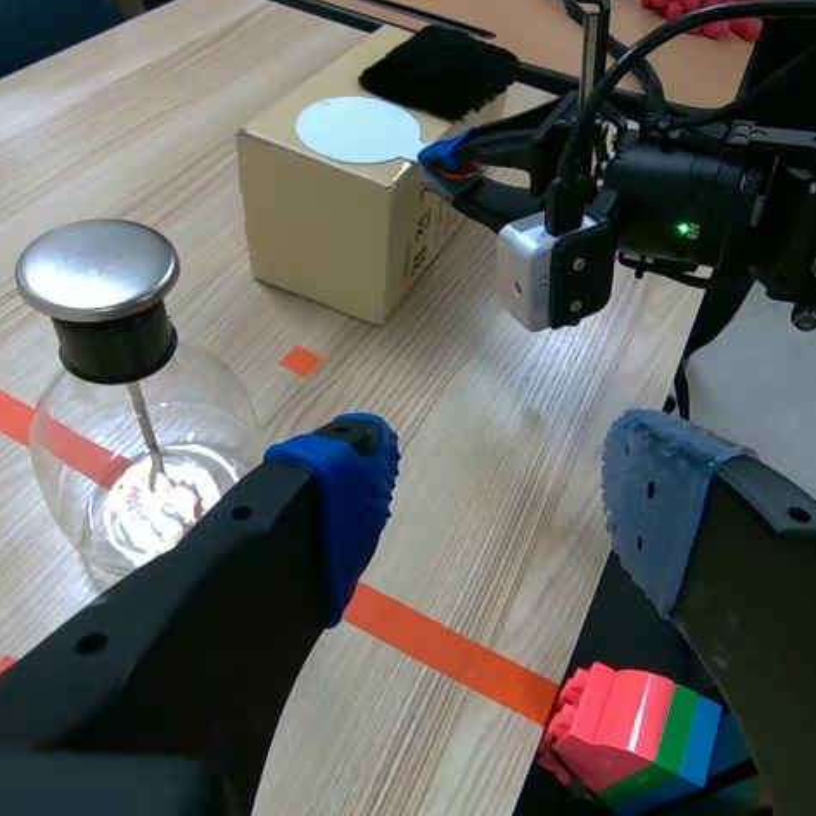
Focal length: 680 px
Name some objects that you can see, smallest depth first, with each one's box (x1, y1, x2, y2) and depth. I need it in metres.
1. colorful toy block: [538, 664, 723, 814], 0.250 m
2. glass jar: [16, 220, 263, 577], 0.257 m
3. beige cardboard box: [237, 28, 501, 325], 0.387 m
4. black fuzzy brush: [360, 26, 520, 119], 0.416 m

